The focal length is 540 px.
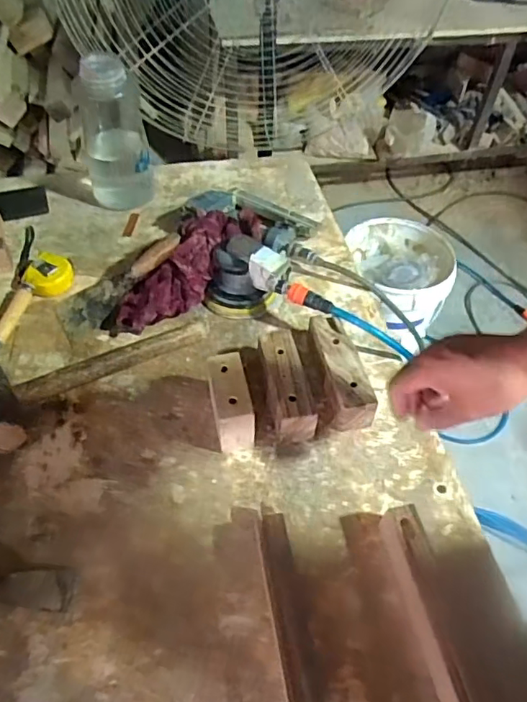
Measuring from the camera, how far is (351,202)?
211.8 cm

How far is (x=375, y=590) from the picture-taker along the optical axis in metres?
0.546

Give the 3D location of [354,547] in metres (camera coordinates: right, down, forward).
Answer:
(0.096, 0.208, 0.573)

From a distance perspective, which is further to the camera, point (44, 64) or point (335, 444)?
point (44, 64)

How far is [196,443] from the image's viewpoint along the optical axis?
0.656 m

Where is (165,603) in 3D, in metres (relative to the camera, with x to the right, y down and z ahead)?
(-0.097, 0.251, 0.540)

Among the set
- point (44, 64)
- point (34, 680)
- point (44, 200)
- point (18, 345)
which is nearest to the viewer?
point (34, 680)

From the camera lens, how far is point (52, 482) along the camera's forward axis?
617 mm

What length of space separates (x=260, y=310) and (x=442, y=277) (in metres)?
0.756

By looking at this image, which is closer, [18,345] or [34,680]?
[34,680]

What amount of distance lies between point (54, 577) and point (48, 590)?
0.044 feet

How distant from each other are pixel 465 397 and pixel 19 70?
1.646 metres

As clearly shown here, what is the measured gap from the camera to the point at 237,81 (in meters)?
1.835

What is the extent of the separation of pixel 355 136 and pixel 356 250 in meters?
0.605

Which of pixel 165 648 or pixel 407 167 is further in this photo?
pixel 407 167

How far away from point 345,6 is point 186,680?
5.868ft

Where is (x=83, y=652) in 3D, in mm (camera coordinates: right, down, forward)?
(-170, 284, 510)

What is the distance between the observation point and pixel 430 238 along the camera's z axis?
4.960ft

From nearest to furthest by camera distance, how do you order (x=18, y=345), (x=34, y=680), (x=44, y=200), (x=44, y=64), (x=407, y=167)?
(x=34, y=680)
(x=18, y=345)
(x=44, y=200)
(x=44, y=64)
(x=407, y=167)

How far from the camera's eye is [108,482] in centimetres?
61.8

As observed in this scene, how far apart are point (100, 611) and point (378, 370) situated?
436 mm

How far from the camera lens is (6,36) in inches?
61.96

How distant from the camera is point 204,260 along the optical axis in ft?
2.505
